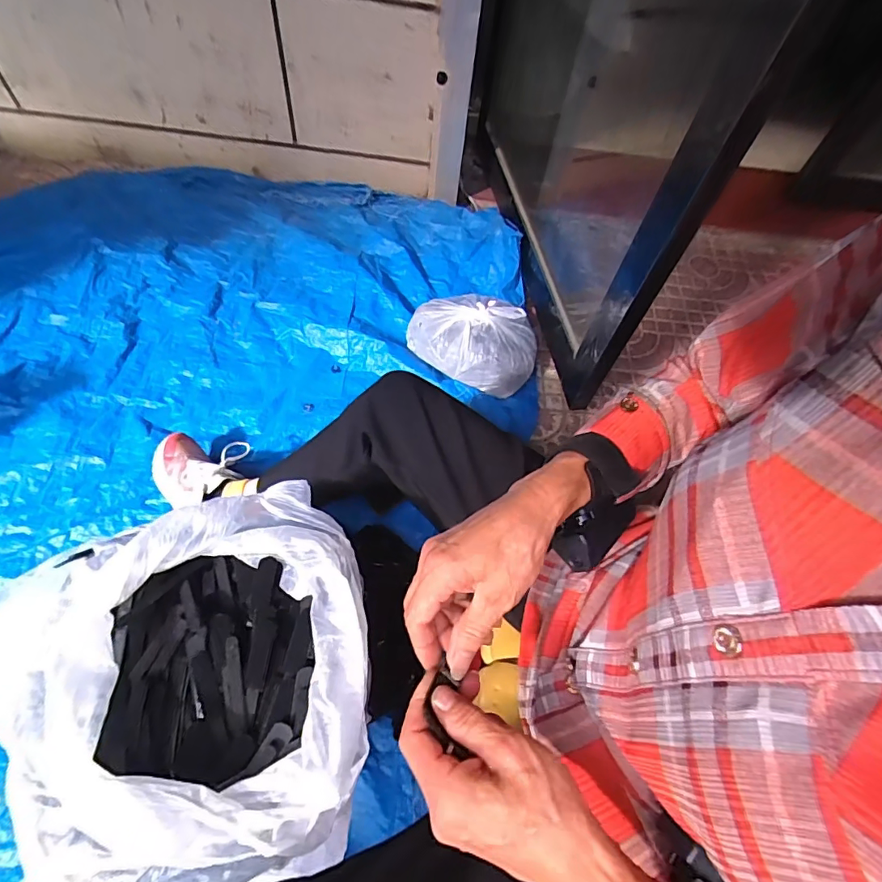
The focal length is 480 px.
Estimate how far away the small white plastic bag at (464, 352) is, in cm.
101.9
